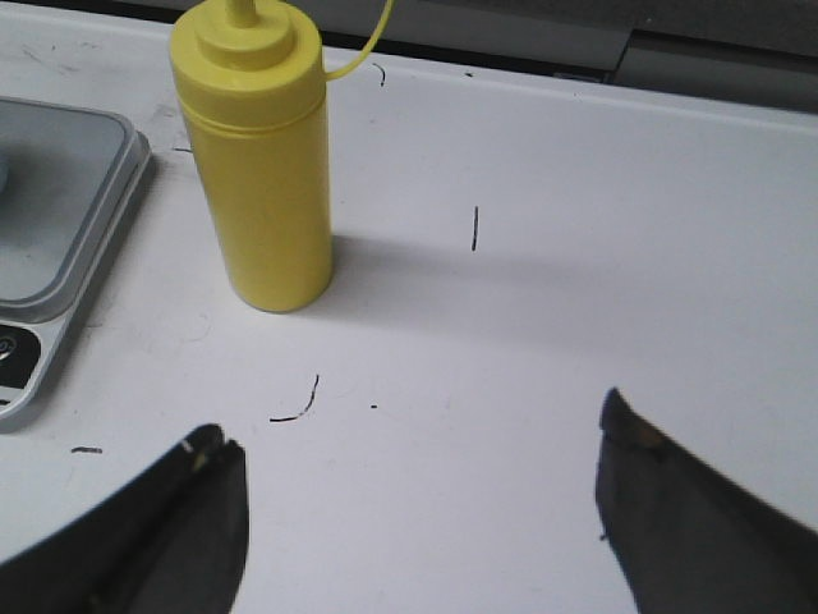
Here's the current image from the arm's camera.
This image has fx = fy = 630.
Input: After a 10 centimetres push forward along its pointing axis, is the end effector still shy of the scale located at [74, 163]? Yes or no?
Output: Yes.
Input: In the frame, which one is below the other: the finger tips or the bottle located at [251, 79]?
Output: The finger tips.
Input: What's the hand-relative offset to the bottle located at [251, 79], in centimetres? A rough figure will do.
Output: left by 6, up by 6 and forward by 16
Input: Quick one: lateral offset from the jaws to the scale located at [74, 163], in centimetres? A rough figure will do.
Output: left by 20
